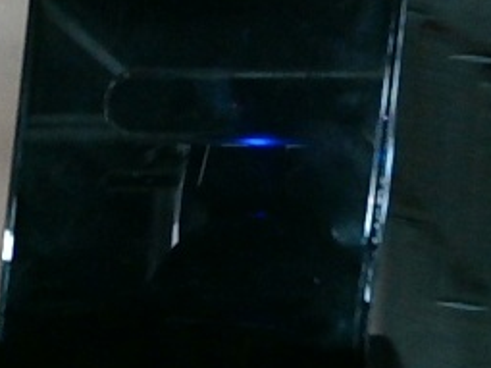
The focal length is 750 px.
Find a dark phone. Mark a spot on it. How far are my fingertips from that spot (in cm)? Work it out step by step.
Where the fingertips would meet: at (177, 361), depth ≈ 16.4 cm
Dark phone: at (203, 162), depth ≈ 14.2 cm
Ahead = object depth - fingertip depth = 14.2 - 16.4 = -2.2 cm
Right of the fingertips ≈ 0.6 cm
Down from the fingertips ≈ -4.6 cm
Distance = √(ahead² + right² + down²) = √((-2.2)² + 0.6² + (-4.6)²) = 5.1 cm
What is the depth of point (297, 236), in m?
0.142
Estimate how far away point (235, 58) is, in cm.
14.1
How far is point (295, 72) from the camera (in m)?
0.141
